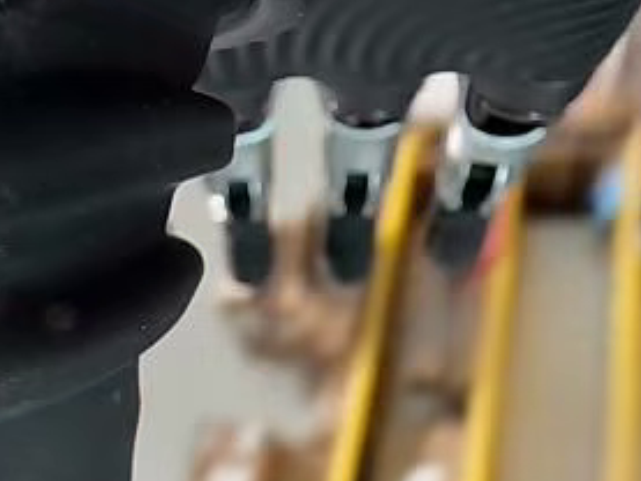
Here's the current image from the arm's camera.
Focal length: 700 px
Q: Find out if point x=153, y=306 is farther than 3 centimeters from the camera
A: yes
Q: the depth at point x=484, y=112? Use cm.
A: 13.9
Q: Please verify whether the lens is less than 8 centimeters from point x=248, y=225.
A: no
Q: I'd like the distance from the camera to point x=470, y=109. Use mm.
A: 139
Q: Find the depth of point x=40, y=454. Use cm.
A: 5.9
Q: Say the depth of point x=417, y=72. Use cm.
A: 9.5
